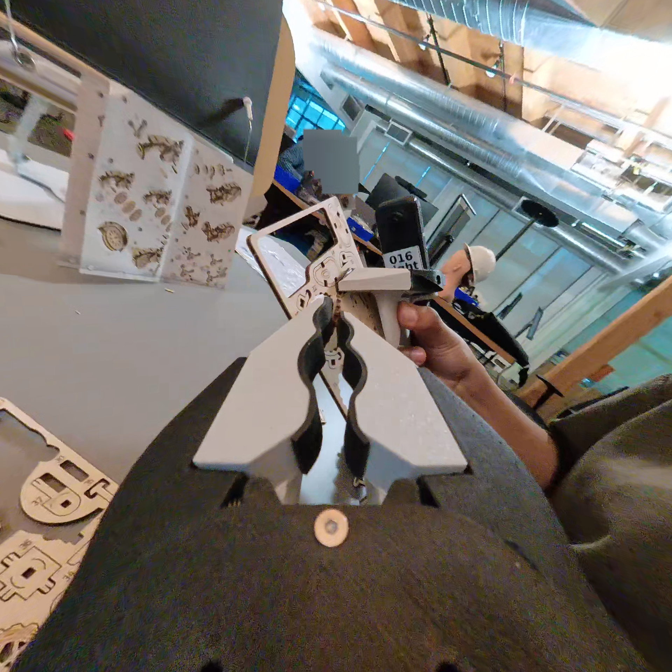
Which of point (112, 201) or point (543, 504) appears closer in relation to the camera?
point (543, 504)

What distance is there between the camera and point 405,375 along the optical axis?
90mm

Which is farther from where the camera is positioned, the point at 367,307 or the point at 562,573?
the point at 367,307

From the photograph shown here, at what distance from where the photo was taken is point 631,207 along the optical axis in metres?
3.40

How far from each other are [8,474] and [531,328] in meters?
3.34

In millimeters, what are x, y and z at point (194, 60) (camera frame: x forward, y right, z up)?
(298, -150, 292)

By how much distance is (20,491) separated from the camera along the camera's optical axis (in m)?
0.14

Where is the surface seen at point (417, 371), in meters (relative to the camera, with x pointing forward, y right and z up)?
(0.092, 0.026, -0.012)

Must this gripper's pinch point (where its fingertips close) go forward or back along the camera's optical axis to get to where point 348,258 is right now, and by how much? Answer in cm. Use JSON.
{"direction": "forward", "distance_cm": 2.8}

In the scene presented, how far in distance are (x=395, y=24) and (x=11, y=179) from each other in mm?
5848

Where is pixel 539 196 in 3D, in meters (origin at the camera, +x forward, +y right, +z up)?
(4.660, 3.370, 2.300)

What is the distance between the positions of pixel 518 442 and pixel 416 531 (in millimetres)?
287

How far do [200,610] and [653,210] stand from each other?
197.29 inches

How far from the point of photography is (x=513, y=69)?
12.174ft

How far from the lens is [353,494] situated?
10.53 inches

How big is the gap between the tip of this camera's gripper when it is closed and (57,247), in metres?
0.32

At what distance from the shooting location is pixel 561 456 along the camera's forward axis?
0.28 metres

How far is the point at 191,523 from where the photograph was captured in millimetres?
53

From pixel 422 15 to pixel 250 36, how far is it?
5309mm

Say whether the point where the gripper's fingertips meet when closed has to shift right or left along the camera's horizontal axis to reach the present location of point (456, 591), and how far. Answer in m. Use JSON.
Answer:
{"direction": "right", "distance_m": 0.018}

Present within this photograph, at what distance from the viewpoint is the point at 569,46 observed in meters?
1.99

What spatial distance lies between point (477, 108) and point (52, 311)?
18.356ft

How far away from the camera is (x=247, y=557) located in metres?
0.05

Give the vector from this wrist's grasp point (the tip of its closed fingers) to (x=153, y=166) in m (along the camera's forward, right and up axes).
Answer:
(0.125, -0.180, 0.153)

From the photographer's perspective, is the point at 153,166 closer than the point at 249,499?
No

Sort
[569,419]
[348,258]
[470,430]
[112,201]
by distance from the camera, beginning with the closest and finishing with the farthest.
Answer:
[470,430]
[348,258]
[112,201]
[569,419]

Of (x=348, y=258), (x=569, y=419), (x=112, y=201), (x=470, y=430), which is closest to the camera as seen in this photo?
(x=470, y=430)
